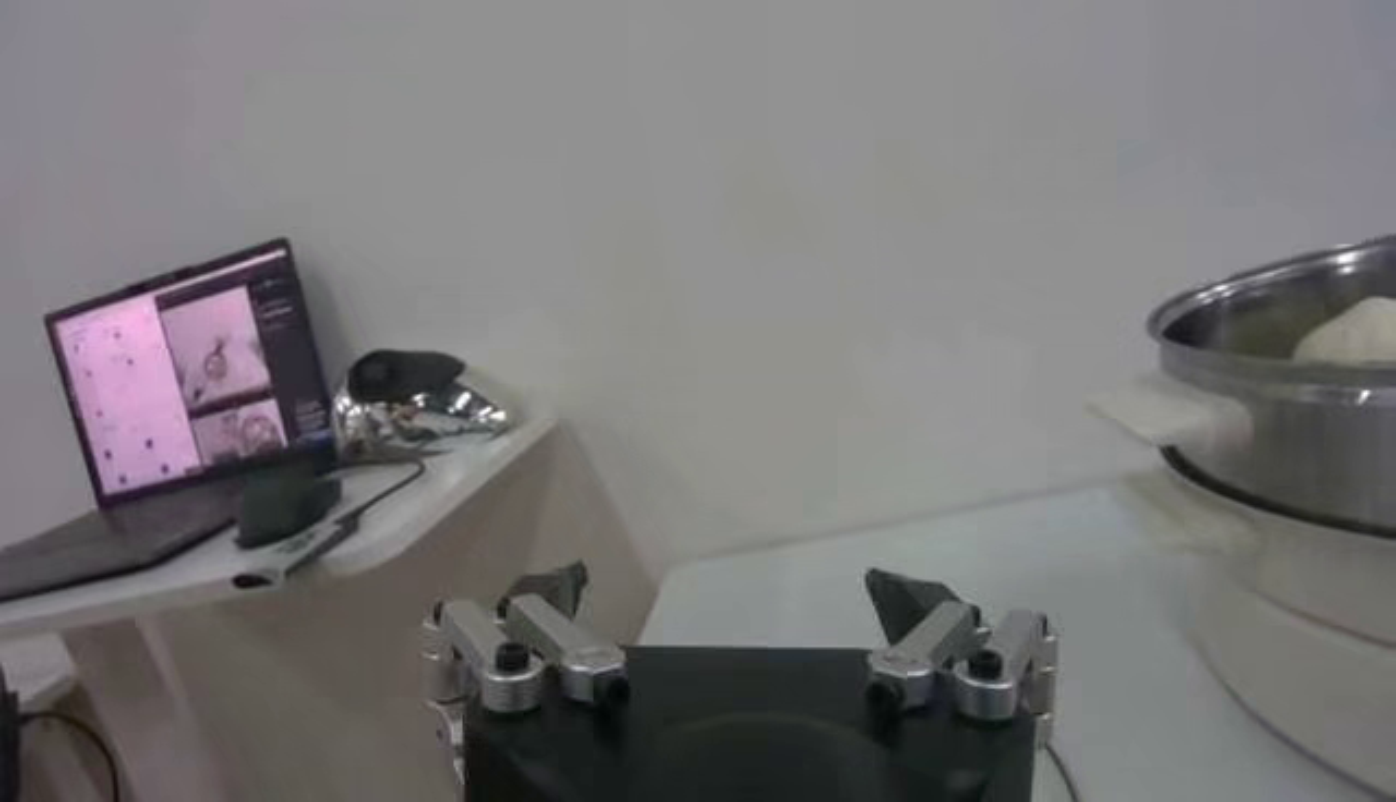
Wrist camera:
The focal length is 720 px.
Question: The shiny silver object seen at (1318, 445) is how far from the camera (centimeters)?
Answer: 30.3 centimeters.

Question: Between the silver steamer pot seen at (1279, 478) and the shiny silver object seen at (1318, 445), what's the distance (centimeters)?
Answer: 2.6 centimeters.

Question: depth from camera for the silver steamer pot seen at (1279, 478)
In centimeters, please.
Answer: 32.3 centimeters.

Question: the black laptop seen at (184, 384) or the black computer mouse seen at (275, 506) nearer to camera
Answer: The black computer mouse.

